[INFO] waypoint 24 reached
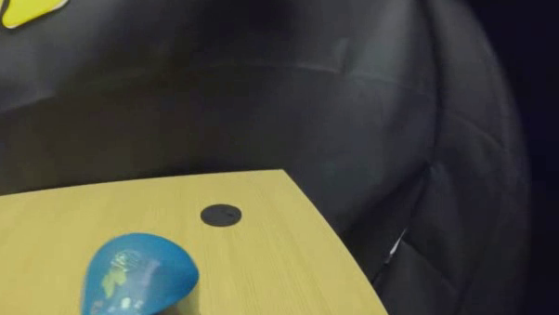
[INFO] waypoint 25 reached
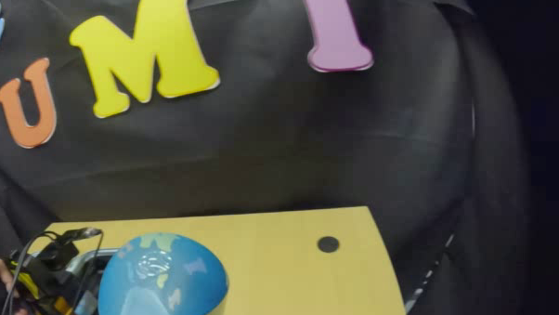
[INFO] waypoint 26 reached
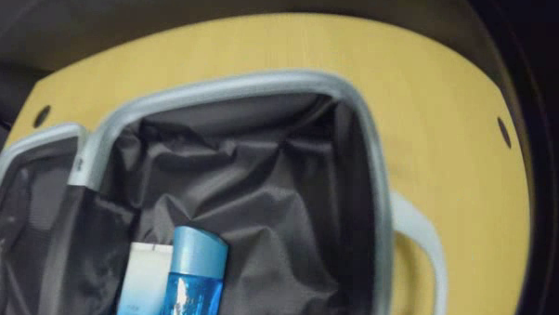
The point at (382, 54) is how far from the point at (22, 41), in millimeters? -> 548
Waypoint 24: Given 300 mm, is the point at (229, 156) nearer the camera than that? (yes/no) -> no
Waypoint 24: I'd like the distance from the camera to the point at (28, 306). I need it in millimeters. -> 195
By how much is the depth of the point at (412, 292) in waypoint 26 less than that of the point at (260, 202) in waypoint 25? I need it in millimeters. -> 597
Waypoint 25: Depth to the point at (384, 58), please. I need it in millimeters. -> 644
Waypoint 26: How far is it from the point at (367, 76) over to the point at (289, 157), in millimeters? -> 173
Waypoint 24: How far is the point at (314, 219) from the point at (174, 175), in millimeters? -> 303
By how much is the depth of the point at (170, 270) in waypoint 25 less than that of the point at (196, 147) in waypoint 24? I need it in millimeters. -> 499
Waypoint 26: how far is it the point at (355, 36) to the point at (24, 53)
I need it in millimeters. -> 530
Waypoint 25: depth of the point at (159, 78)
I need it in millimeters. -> 683
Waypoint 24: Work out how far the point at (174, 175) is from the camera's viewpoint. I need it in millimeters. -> 574
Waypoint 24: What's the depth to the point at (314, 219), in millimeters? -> 417
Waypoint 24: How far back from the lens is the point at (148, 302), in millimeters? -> 64
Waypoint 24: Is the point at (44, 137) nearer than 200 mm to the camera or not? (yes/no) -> no
